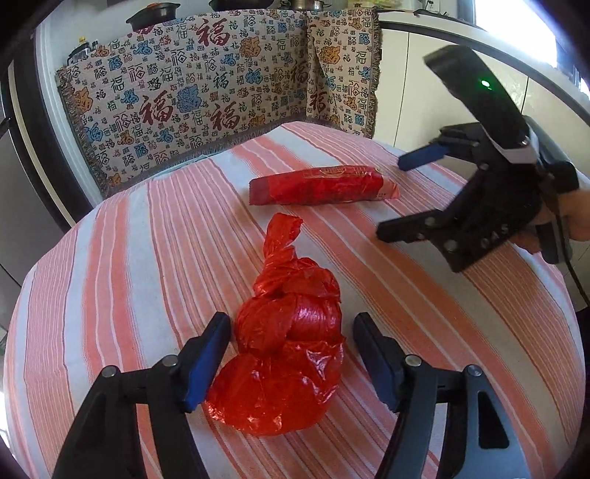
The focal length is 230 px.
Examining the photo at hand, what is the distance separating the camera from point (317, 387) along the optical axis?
0.079 metres

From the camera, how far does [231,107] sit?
0.711 meters

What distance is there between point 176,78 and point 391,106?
0.775m

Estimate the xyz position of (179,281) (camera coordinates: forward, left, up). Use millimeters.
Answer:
(141, 76, -18)

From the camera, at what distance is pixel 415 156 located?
193 millimetres

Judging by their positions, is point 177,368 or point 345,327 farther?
point 345,327

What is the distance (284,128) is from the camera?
0.908 ft

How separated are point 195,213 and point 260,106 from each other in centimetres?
83.0

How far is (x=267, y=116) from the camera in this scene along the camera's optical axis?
2.745 feet

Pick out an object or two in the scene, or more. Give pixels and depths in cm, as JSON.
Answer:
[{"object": "knotted red plastic bag", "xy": [287, 353], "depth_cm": 8.2}, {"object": "striped tablecloth", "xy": [368, 258], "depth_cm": 15.2}]

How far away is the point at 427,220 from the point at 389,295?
54 mm

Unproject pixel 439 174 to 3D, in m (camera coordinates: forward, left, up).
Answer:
(0.215, -0.178, 0.096)

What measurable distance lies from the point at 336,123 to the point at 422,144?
0.408m

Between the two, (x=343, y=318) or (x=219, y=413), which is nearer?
(x=219, y=413)

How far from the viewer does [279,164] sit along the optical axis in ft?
0.735

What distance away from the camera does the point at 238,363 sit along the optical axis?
80 mm

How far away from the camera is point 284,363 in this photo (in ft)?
0.265

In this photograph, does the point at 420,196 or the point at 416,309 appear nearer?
the point at 416,309
